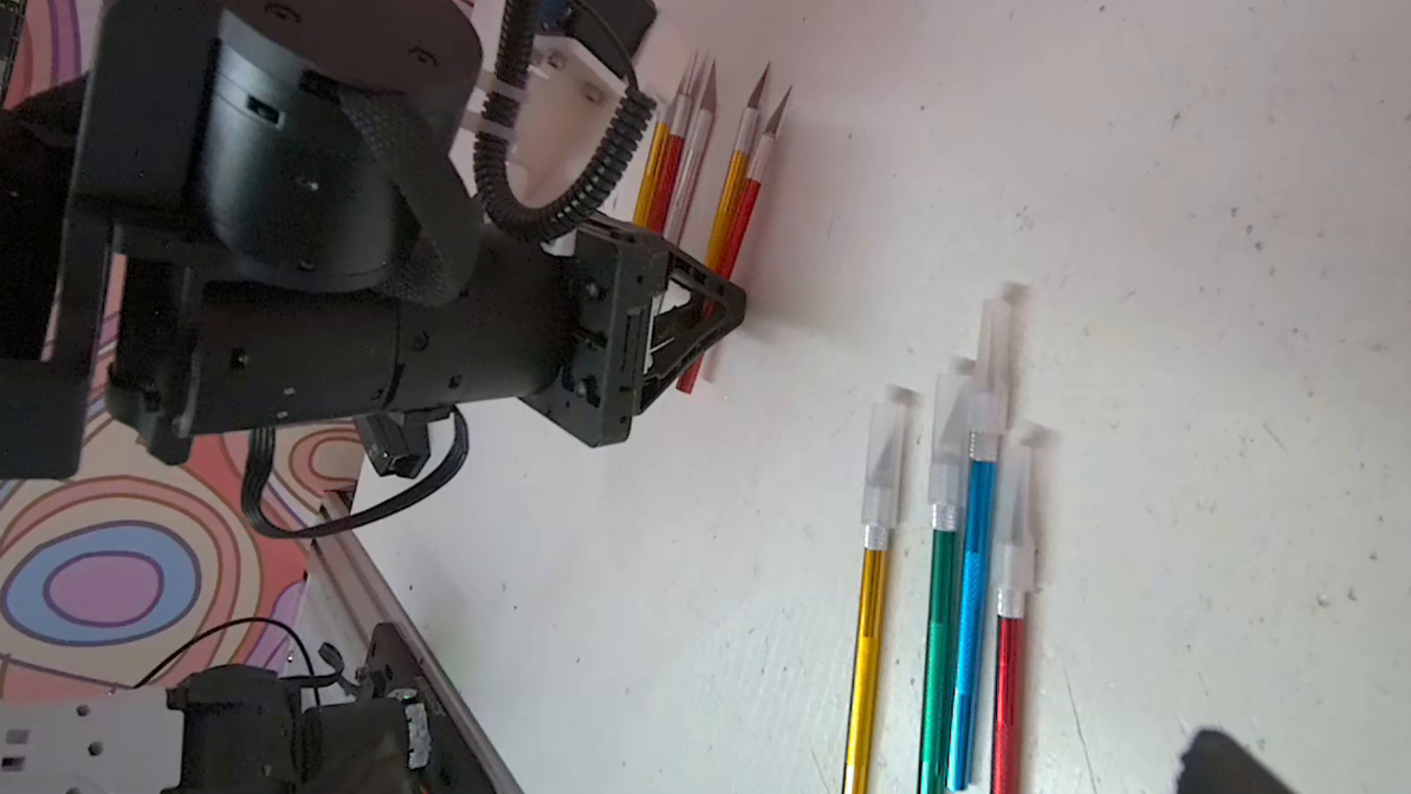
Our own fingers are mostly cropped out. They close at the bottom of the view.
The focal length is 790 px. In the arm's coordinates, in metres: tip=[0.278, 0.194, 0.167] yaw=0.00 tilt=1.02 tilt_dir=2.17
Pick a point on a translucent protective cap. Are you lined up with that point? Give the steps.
Translucent protective cap: at (887, 464)
Where the gripper would land if lowered straight down: (1214, 689)
Offset right in the image ≈ -0.100 m
Offset up in the image ≈ 0.064 m
Image right, in the arm's axes = (cos(yaw), sin(yaw)) = (cos(0.00), sin(0.00)) = (1.000, 0.000)
Image up, in the arm's axes = (-sin(yaw), cos(yaw)) = (0.000, 1.000)
Move = offset right × image right + offset up × image up = -0.100 × (1.000, 0.000) + 0.064 × (0.000, 1.000) = (-0.100, 0.064) m
Goal = tip + move = (0.278, 0.194) + (-0.100, 0.064) = (0.178, 0.258) m
Length of the move = √((-0.100)² + 0.064²) = 0.119 m
Lined up (within 0.02 m)? 0.119 ≥ 0.02, so no
